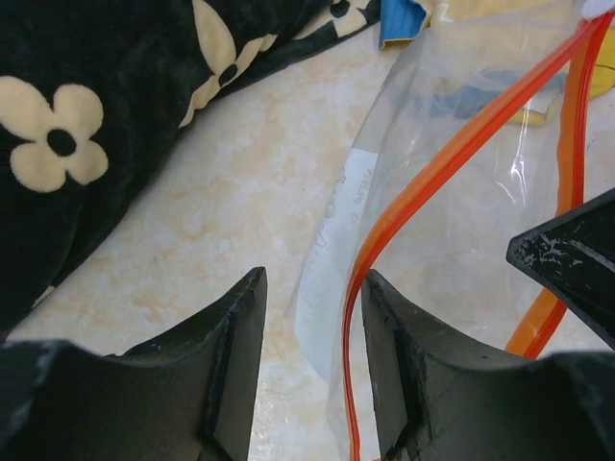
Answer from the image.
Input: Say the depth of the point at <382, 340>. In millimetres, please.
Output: 105 mm
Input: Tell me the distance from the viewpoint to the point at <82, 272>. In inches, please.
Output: 18.2 in
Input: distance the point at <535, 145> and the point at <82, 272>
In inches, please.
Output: 20.9 in
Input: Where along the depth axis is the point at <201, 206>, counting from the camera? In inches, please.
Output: 17.5 in
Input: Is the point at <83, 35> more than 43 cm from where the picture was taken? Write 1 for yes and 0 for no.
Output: 0
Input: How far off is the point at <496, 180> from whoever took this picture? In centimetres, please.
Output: 36.6 cm
